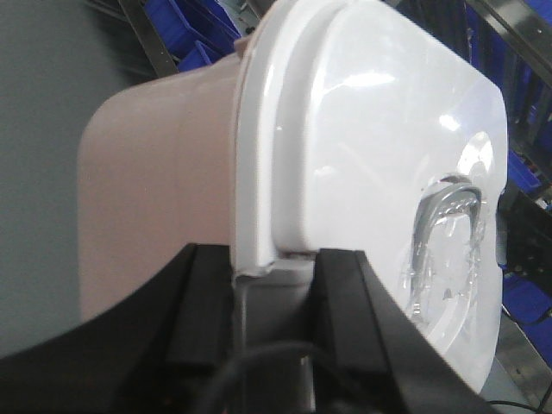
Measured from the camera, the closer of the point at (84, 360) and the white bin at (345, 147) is the point at (84, 360).
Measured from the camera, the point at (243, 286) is 10.2 centimeters away.
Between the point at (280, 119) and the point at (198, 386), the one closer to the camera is the point at (198, 386).
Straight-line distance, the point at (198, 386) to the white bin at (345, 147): 7.1 centimeters.
